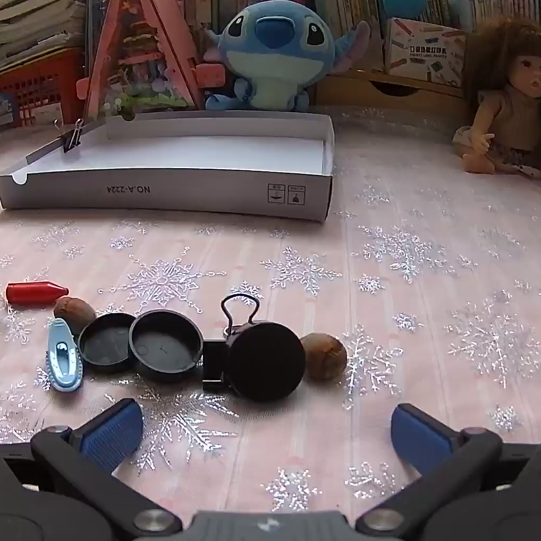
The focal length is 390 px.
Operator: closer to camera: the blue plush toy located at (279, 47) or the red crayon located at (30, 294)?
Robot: The red crayon is the nearer one.
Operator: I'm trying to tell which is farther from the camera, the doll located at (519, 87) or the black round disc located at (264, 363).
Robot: Farther: the doll
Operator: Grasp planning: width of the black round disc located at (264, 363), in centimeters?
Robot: Roughly 3.2 cm.
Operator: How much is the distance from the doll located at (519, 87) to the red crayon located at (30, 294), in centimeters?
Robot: About 57.1 cm apart.
